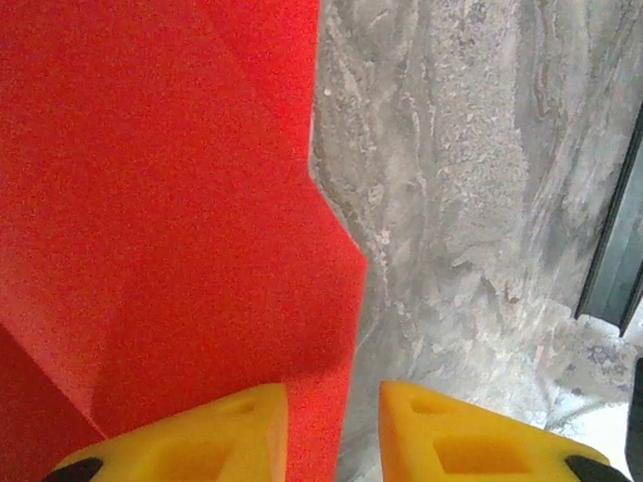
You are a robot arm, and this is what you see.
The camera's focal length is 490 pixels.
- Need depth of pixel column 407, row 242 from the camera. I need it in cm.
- 14 cm.
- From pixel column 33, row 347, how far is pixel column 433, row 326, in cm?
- 15 cm.
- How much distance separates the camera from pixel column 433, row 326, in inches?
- 7 in.
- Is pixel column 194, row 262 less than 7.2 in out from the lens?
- Yes.
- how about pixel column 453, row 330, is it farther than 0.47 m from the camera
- No.
